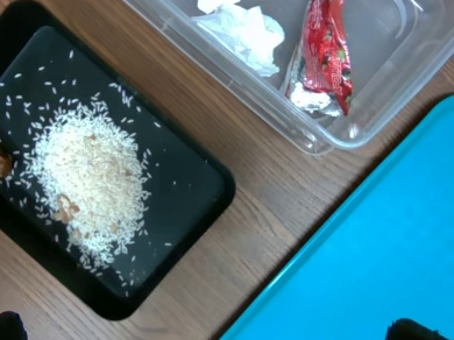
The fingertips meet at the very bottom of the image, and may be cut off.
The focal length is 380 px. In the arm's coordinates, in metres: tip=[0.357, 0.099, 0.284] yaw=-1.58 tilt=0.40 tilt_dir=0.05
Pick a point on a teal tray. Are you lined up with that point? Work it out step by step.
Teal tray: pixel (442, 250)
Spot straight below the gripper: (213, 217)
Gap right in the picture ≈ 0.230 m
Gap up in the picture ≈ -0.032 m
Picture right, in the arm's axes = (cos(yaw), sin(yaw)) = (cos(-1.58), sin(-1.58)) = (-0.009, -1.000)
Picture up, in the arm's axes = (-sin(yaw), cos(yaw)) = (1.000, -0.009)
Move = gap right · picture right + gap up · picture up = 0.230 · (-0.009, -1.000) + (-0.032) · (1.000, -0.009) = (-0.034, -0.230) m
New position = tip + move = (0.357, 0.099) + (-0.034, -0.230) = (0.323, -0.131) m
Length of the move = √((-0.034)² + (-0.230)²) = 0.232 m
Lined up (within 0.02 m)? 0.232 ≥ 0.02, so no
